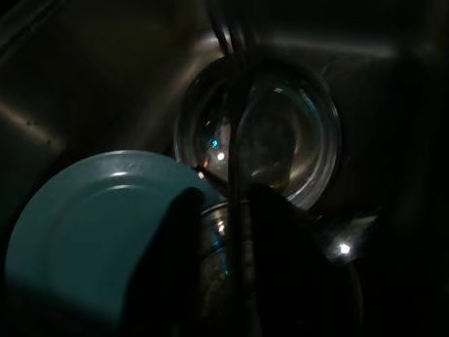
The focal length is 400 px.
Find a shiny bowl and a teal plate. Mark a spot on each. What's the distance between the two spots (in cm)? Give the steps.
Shiny bowl: at (288, 140), depth ≈ 35.4 cm
Teal plate: at (83, 233), depth ≈ 38.0 cm
Difference in the image plane ≈ 21.2 cm
Depth difference = 38.0 - 35.4 = 2.6 cm
Straight-line distance = sqrt(difference in the image plane^2 + depth difference^2) = sqrt(21.2^2 + 2.6^2) = 21.4 cm
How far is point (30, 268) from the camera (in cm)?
35.5
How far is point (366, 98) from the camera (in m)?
0.446
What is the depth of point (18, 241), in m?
0.355
